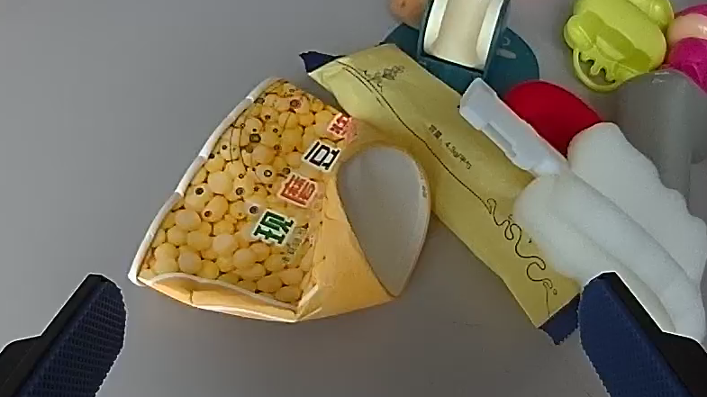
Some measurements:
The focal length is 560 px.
1. How far are the crushed yellow paper cup at column 299, row 217 and the yellow snack wrapper at column 379, row 87 from each other?
60 mm
2. Work out how far the yellow snack wrapper at column 379, row 87 is from the camera's viewpoint.
211 mm
3. Give me the width of the crushed yellow paper cup at column 299, row 217, please.
84 mm
4. Estimate how far from the lens the crushed yellow paper cup at column 299, row 217 is.
184 mm
